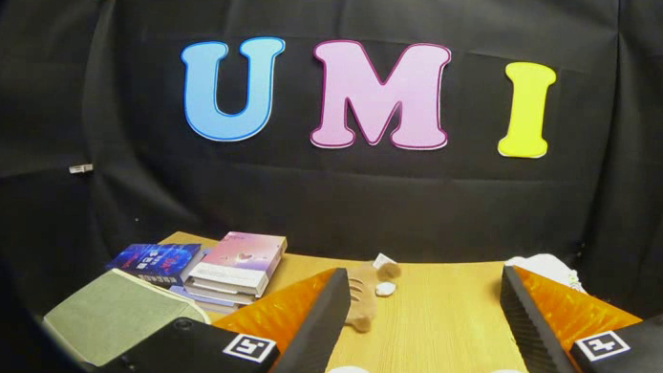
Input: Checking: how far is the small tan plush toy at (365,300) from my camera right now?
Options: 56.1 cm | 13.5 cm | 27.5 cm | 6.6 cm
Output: 56.1 cm
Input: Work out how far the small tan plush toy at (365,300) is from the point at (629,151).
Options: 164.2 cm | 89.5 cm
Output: 89.5 cm
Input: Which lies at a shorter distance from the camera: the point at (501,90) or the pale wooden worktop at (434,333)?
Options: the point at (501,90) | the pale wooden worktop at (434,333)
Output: the pale wooden worktop at (434,333)
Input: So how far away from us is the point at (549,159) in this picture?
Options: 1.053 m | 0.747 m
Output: 0.747 m
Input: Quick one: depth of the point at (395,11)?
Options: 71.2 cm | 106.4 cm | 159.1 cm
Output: 71.2 cm
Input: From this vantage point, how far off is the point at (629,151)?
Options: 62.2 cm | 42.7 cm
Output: 62.2 cm
